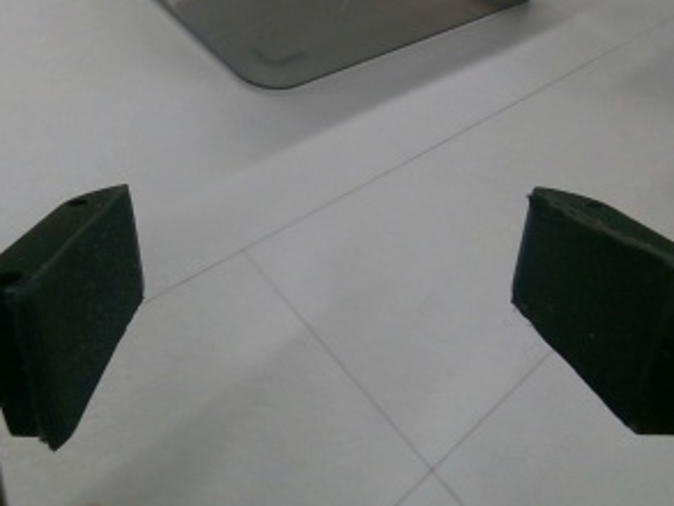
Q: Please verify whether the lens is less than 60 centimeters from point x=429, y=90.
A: Yes.
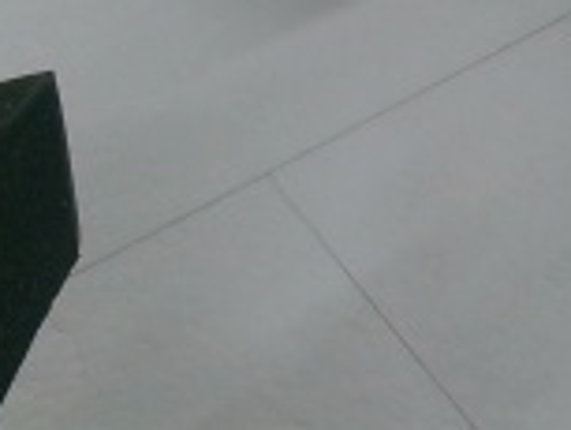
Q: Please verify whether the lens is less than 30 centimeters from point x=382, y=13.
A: Yes.
